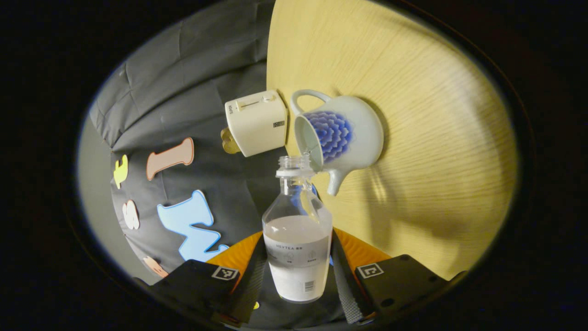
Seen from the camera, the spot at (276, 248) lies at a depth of 9.9 centimetres.
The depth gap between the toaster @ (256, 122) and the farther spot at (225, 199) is 14.2 centimetres.
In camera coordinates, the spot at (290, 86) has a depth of 27.0 centimetres.
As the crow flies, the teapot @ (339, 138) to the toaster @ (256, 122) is 29.6 centimetres.
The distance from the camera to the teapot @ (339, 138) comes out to 10.8 centimetres.
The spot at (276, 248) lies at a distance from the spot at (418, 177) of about 14.0 centimetres.
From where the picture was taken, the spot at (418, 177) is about 9.6 centimetres away.
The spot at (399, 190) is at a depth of 12.5 centimetres.
